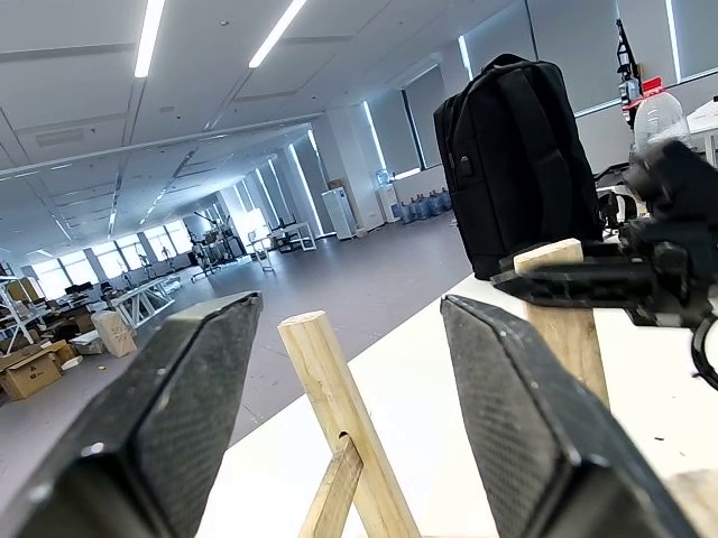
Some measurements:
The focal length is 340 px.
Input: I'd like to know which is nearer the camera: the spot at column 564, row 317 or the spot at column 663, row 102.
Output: The spot at column 564, row 317.
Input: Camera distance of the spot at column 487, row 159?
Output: 67.1 cm.
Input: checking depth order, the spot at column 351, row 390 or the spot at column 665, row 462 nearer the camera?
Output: The spot at column 351, row 390.
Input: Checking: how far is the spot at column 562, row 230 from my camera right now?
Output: 68.8 cm.
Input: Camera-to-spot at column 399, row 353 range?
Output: 63.2 cm.
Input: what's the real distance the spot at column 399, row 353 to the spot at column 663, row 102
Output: 66.4 cm.
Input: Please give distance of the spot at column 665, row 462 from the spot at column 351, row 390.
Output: 31.3 cm.
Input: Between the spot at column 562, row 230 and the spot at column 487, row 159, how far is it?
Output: 21.0 cm.
